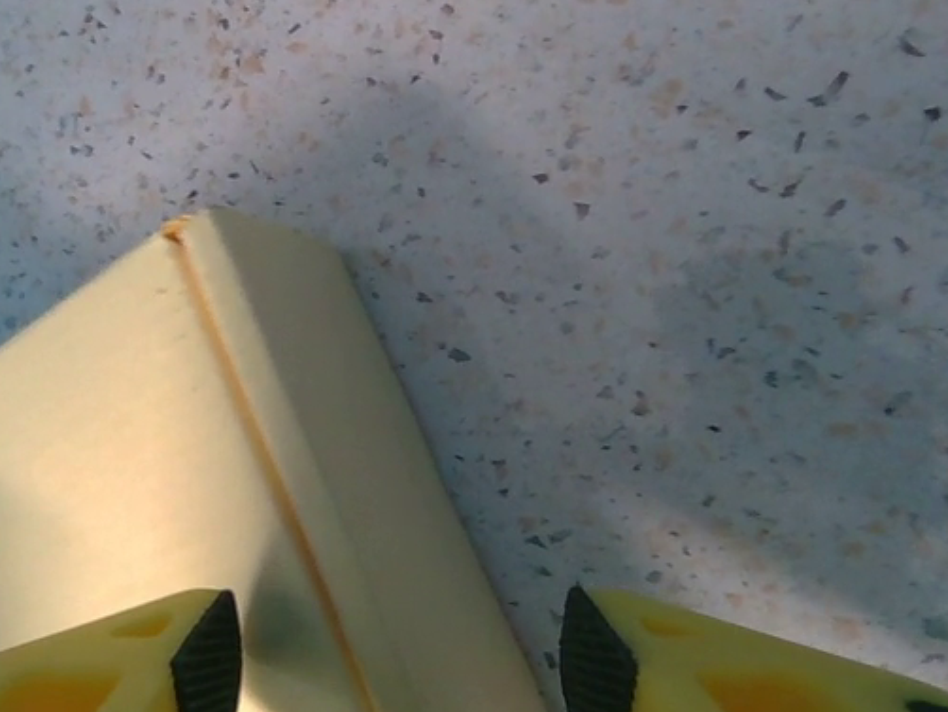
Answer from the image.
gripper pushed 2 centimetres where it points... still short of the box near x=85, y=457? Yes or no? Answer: yes
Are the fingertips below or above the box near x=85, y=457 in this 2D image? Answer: below
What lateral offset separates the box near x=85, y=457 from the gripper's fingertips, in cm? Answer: left by 5.3 centimetres
